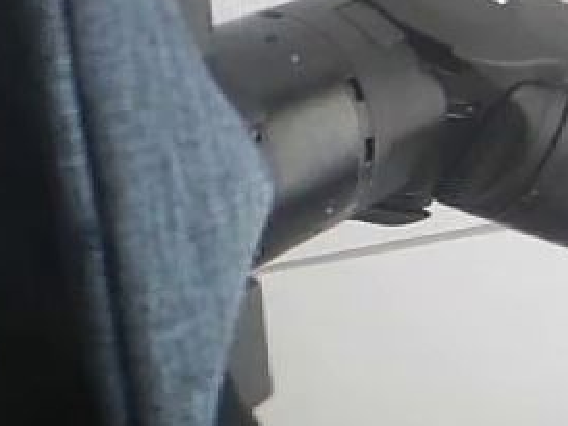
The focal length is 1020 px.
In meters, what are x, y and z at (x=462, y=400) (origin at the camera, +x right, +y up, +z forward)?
(0.176, -0.187, 1.072)

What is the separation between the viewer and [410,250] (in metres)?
1.001

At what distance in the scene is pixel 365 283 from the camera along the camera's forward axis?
1028 mm

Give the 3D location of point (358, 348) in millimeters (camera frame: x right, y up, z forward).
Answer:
(74, -137, 1066)

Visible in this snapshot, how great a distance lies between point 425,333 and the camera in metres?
1.042

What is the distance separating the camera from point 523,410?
1.064 m

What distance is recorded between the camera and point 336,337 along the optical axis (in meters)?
1.065

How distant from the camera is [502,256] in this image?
99.1 centimetres

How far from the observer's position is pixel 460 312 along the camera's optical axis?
3.360ft

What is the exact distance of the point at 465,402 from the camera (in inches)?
42.23

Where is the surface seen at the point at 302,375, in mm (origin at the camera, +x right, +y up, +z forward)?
(18, -171, 1098)

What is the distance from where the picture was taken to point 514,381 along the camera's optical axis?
3.444 feet
